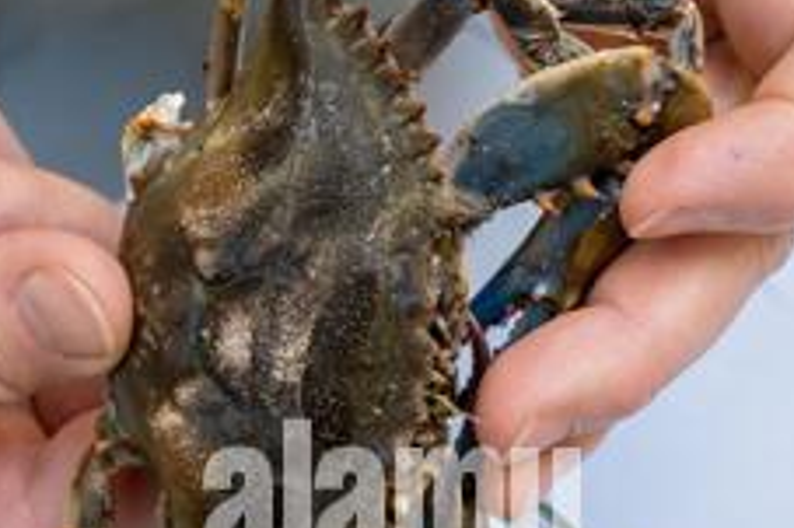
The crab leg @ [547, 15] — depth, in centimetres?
46.9 centimetres.
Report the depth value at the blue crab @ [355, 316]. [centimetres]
43.7 centimetres.
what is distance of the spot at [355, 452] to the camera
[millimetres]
441 millimetres.
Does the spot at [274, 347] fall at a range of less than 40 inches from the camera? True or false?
True.
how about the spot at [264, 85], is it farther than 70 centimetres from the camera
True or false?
False.
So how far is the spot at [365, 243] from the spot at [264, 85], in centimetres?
3.1 centimetres.
